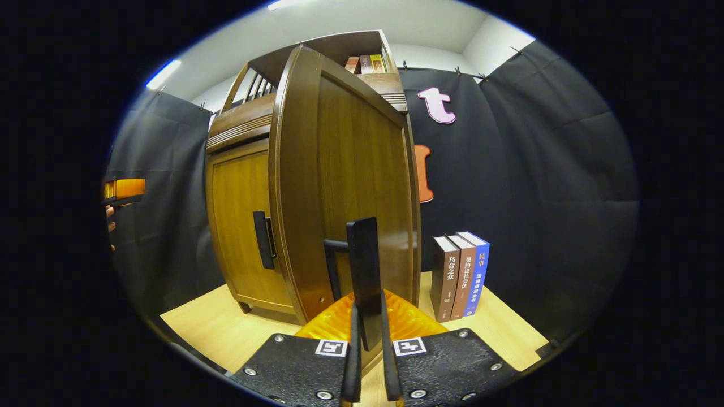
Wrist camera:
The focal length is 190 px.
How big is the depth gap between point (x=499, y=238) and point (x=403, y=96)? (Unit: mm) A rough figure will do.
Approximately 443 millimetres.
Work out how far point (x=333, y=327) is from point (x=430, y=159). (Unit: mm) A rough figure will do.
Approximately 875 millimetres.
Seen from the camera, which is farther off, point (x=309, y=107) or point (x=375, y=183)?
Point (x=375, y=183).
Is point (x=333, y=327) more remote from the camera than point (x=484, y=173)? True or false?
False.
